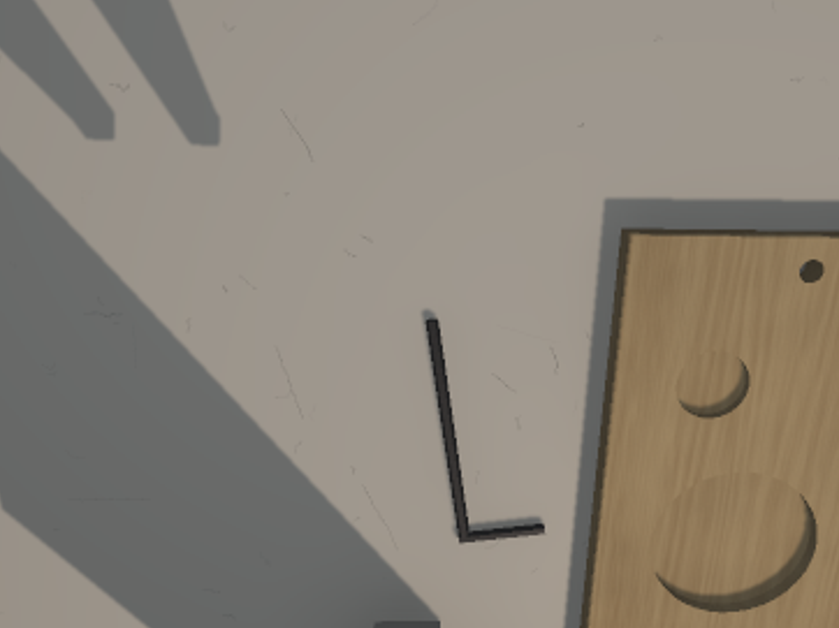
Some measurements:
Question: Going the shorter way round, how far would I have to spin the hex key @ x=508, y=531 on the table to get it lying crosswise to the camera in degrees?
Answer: 81

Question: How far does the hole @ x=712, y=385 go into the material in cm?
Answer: 0.3

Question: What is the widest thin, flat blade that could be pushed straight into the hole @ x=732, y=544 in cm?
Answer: 5.0

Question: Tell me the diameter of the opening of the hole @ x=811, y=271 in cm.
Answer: 0.6

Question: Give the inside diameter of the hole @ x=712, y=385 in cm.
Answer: 2.0

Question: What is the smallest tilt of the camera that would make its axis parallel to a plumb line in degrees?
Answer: 15

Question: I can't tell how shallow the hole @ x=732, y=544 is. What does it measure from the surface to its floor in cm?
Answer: 0.4

